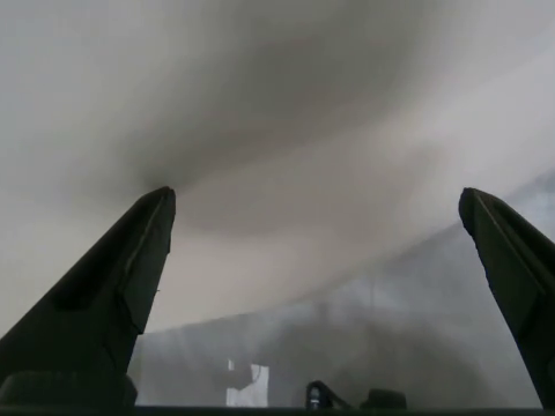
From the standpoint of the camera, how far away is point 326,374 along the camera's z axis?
2.397 ft

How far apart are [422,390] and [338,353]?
161 millimetres

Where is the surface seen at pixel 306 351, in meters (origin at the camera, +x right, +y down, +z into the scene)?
(0.059, 0.289, 0.759)

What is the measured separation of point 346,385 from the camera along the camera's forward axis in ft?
2.324

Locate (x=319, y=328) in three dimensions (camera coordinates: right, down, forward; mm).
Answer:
(84, 240, 751)

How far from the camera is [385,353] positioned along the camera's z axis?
679 millimetres

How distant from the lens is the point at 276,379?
2.619ft

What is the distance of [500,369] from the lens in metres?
0.587

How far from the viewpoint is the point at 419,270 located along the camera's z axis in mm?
669

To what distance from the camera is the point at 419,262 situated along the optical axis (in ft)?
2.202

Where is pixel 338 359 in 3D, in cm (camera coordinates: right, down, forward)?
(11.6, 29.1, 72.2)

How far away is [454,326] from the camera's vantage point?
2.059 ft

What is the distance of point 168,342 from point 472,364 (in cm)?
66.6

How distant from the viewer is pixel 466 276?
631mm
